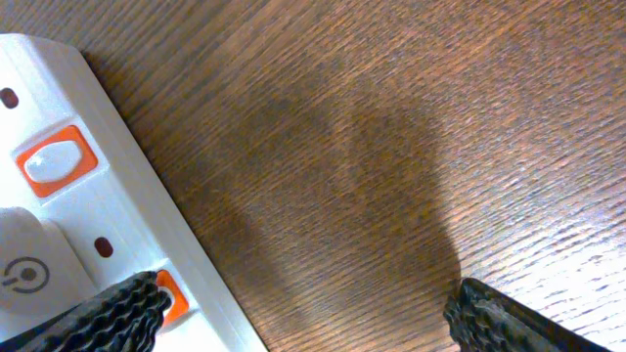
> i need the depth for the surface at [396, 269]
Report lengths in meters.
Close to 0.105 m.
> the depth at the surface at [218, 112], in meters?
I'd estimate 0.111 m.
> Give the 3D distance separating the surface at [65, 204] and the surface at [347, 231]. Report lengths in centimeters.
About 9.1 cm apart.
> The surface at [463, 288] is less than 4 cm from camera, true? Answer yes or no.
No.
